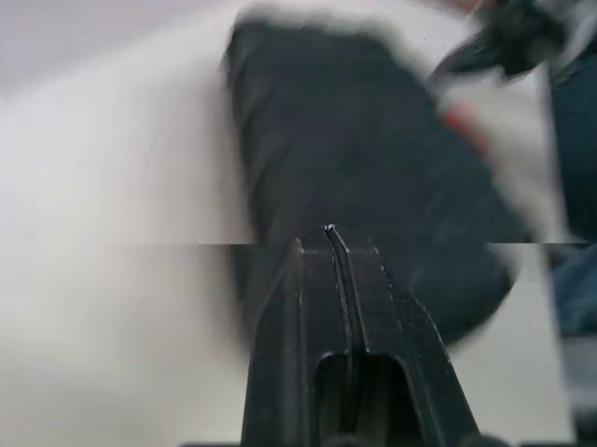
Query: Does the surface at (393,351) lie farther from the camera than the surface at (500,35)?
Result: no
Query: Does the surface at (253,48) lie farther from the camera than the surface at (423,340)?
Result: yes
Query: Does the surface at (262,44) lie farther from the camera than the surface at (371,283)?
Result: yes
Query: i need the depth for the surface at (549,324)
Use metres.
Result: about 0.239 m
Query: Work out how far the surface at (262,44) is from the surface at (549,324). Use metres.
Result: about 0.254 m
